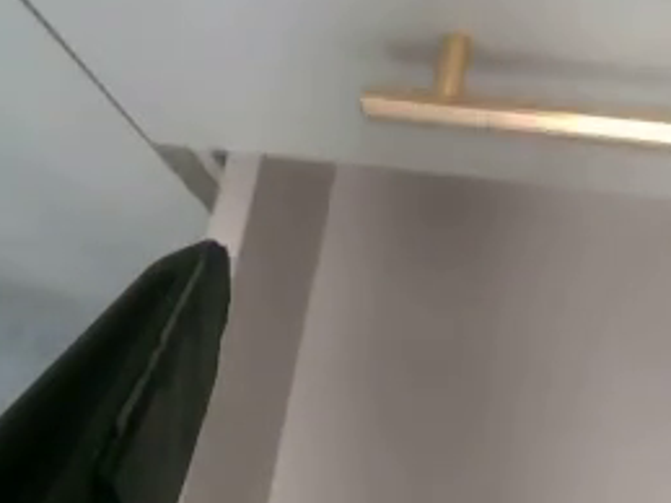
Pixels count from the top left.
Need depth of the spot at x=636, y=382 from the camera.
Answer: approximately 52.6cm
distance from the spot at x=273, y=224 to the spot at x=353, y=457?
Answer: approximately 16.1cm
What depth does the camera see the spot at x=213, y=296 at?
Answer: approximately 12.7cm
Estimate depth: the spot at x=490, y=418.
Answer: approximately 54.3cm
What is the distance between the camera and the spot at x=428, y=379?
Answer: approximately 55.9cm
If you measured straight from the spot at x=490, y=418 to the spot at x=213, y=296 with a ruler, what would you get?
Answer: approximately 44.4cm
